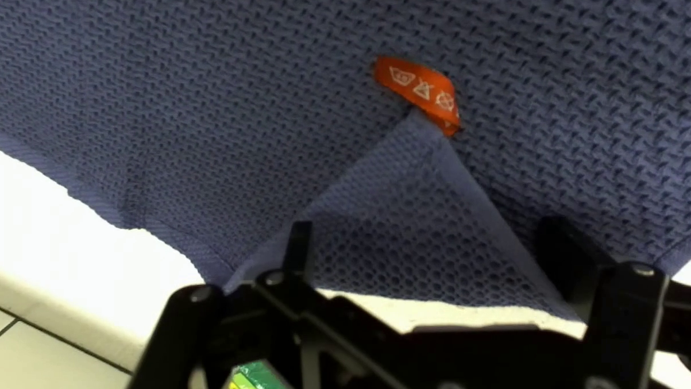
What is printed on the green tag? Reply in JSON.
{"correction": "the tag is orange, not green", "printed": "white care symbols"}

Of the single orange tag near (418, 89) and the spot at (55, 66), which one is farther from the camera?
spot at (55, 66)

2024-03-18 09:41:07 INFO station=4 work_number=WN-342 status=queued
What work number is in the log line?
WN-342

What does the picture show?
A black robotic gripper is at a textured blue cloth with a small tag, lying on a white surface.

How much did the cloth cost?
The photo can't show what the cloth cost.

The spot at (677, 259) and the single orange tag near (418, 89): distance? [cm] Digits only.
11.0

